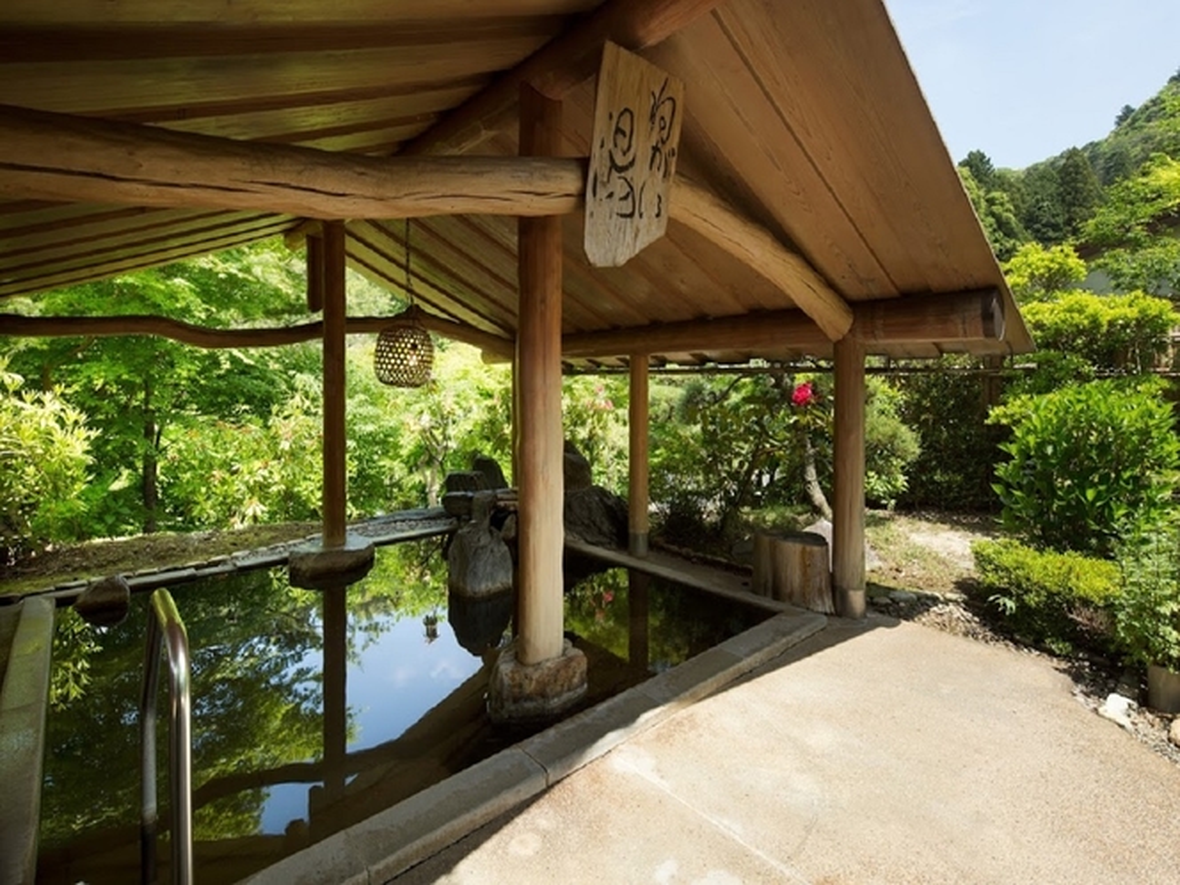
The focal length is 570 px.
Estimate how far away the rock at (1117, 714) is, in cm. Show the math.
Edges: (1098, 708), (1134, 727)
Actual size ≈ 22.1 cm
Size in pixels = √((1134 - 1098)² + (727 - 708)²) = 41 px
Depth = focal length · actual size / size in pixels = 570 · 22.1 / 41 = 307.2 cm
